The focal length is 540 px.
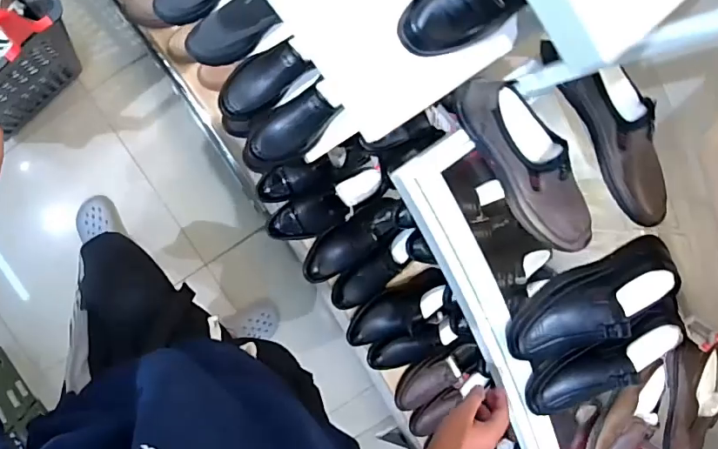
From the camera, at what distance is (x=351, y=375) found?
1.504 meters

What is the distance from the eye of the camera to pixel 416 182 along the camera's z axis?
0.688 meters

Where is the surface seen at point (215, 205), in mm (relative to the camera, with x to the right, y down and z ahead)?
(-390, -52, 1418)

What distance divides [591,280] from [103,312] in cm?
66.6

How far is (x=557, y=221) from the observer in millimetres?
702

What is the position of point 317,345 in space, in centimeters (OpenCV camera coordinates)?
(-11.2, 34.2, 149.2)

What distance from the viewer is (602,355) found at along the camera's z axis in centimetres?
68.8

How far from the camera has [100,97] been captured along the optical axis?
4.295ft

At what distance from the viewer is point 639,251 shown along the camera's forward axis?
67.7 centimetres

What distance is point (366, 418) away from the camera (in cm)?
153.0

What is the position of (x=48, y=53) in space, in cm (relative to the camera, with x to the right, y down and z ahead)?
(-62.4, -38.2, 94.7)

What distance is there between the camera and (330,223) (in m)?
1.148

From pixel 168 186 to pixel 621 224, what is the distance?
1104mm

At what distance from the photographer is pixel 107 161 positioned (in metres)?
1.321
